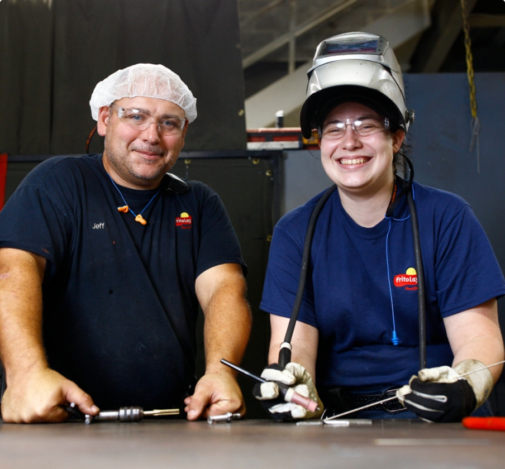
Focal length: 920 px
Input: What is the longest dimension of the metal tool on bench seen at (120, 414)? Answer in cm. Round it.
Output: 19 centimeters
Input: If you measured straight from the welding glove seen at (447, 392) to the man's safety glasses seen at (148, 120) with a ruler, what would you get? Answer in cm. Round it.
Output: 88 centimeters
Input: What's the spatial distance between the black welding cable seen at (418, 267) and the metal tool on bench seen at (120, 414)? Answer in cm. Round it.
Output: 59 centimeters
